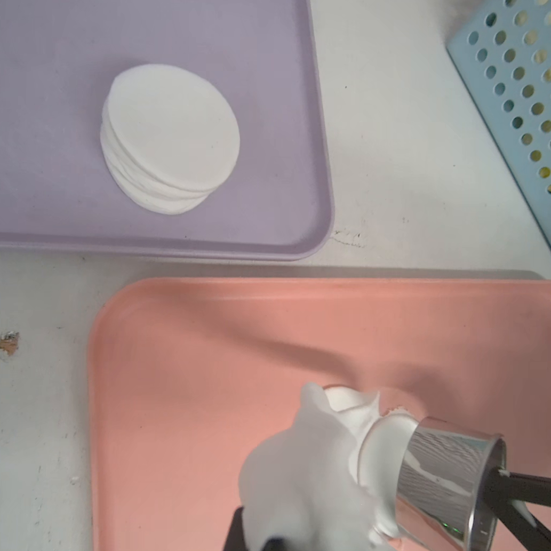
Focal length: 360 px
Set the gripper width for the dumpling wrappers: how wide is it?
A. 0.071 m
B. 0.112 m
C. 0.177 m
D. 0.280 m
A. 0.071 m
